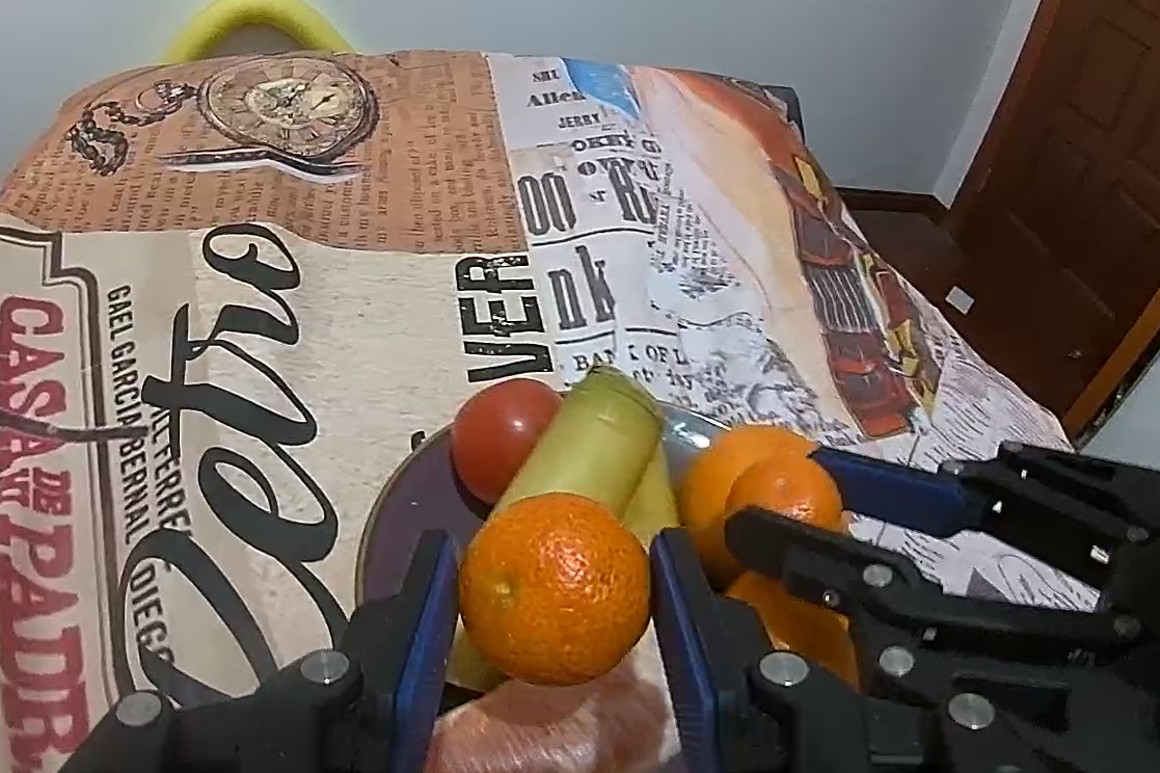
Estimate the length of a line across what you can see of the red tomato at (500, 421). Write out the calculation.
Real span ≈ 4.4 cm
Endpoints: (462, 481), (528, 379)
Span in pixels = sqrt((528 - 462)^2 + (481 - 379)^2) = 121 px
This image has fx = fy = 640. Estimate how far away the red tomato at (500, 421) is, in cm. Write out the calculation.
Distance = focal length * real span / span in pixels = 640 * 4.4 / 121 = 23.3 cm
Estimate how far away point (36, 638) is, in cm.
15.5
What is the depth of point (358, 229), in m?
0.343
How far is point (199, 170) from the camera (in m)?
0.318
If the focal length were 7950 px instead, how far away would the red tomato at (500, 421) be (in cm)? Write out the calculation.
Distance = focal length * real span / span in pixels = 7950 * 4.4 / 121 = 289.1 cm
